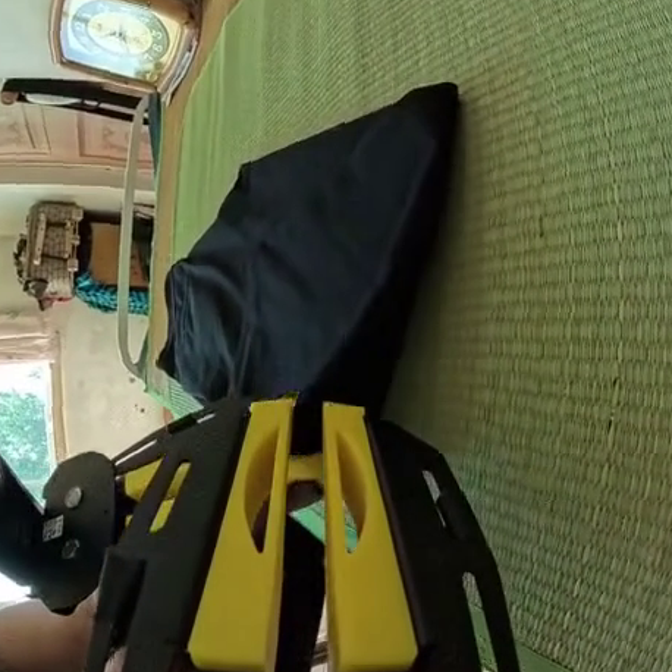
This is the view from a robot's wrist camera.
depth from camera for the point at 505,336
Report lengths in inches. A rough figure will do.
Approximately 7 in
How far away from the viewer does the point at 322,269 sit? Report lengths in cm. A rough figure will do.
Approximately 29 cm
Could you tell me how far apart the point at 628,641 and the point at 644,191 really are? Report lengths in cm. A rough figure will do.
Approximately 17 cm
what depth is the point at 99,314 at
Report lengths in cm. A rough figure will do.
Approximately 296 cm
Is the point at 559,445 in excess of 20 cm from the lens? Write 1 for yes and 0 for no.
0
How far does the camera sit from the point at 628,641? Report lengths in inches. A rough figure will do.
Approximately 4 in
